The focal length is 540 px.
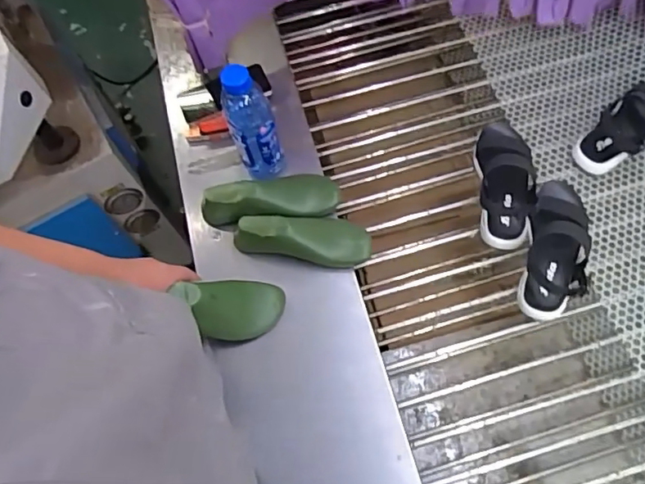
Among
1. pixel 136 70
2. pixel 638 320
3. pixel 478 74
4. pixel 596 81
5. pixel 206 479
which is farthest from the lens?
pixel 136 70

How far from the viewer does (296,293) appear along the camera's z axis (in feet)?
2.689

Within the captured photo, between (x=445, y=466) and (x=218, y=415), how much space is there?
0.540 m

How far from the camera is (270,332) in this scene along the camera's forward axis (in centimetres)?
80.5

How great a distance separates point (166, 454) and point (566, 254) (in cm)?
64.8

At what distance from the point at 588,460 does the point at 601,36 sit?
30.07 inches

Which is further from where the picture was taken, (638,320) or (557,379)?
(557,379)

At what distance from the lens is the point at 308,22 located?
118.6 centimetres

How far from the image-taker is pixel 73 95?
1.240 meters

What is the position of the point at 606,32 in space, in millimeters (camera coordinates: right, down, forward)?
(534, -393, 980)

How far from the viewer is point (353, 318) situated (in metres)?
0.797

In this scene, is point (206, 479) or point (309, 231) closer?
point (206, 479)

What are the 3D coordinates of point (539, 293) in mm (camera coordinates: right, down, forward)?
(318, 76, 772)

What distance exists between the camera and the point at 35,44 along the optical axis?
4.296ft

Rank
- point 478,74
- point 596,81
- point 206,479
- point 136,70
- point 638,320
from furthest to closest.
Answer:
point 136,70 > point 478,74 > point 596,81 > point 638,320 > point 206,479

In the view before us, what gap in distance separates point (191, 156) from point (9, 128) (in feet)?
0.881

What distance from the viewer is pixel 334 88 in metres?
1.215

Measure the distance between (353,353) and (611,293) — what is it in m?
0.408

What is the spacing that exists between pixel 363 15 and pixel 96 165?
0.641 meters

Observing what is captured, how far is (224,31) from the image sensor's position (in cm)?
93.9

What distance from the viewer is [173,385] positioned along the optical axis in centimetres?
40.8

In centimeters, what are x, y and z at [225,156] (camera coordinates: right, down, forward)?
(-16.5, -14.6, 94.5)

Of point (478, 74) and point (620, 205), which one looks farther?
point (478, 74)
